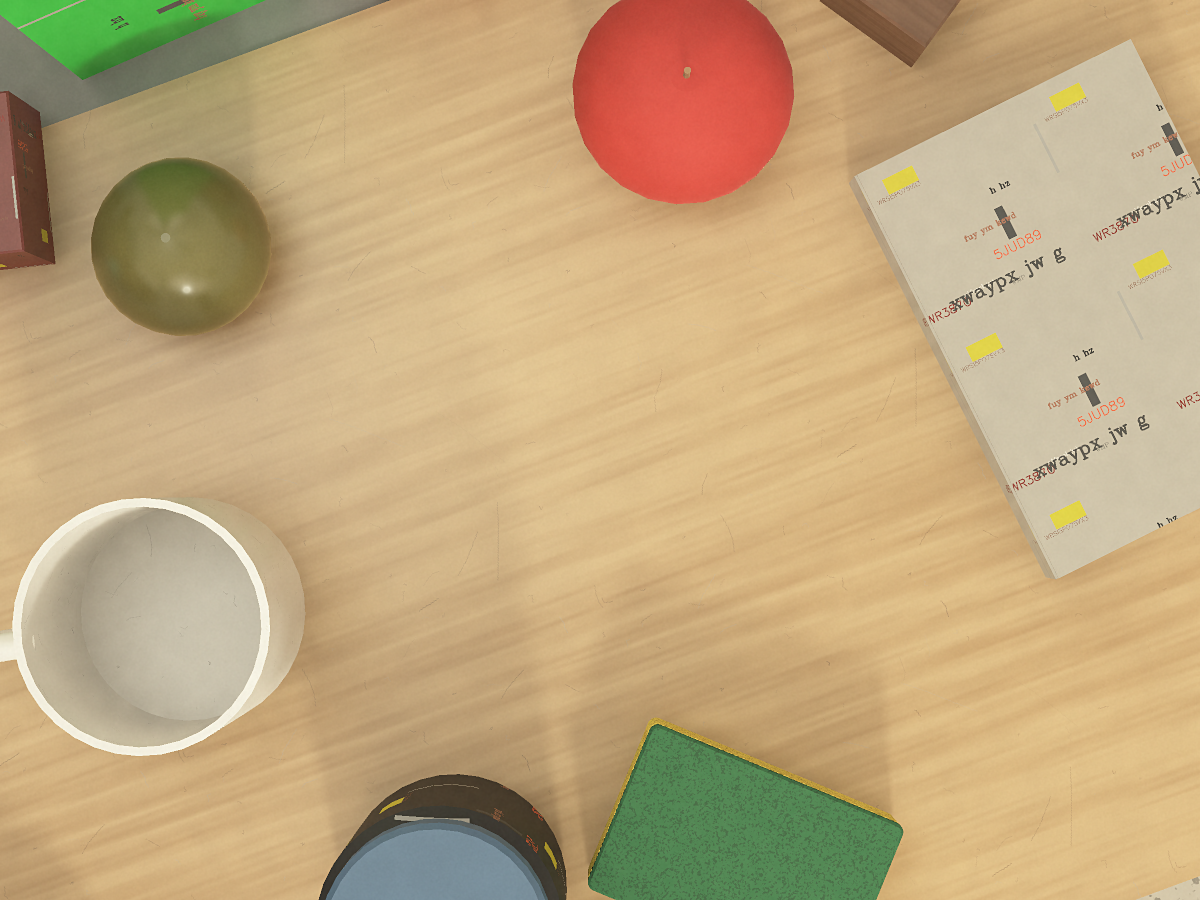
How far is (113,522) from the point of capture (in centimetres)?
90.1

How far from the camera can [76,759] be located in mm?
940

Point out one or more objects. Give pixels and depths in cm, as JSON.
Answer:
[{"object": "sponge", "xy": [734, 829], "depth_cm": 90.7}, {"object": "book", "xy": [1061, 299], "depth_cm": 92.1}]

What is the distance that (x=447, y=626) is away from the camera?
94.1 cm

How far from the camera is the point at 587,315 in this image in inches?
37.13

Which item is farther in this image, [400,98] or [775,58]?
[400,98]

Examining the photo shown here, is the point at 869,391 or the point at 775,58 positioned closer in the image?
the point at 775,58

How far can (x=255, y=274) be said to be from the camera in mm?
899

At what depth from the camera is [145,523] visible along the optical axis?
93.8 centimetres

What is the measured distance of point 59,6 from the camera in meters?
0.835

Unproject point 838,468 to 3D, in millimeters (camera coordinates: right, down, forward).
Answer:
(93, 7, 942)

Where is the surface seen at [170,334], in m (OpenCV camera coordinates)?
(-0.160, -0.043, 0.907)

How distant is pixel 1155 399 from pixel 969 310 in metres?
0.078

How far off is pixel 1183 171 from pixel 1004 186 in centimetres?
6.8

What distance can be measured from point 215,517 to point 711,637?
20.5cm

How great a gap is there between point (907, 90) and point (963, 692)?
23.5cm

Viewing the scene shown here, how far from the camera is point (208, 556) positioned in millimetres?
937

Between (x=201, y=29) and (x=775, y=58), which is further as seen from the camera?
(x=201, y=29)
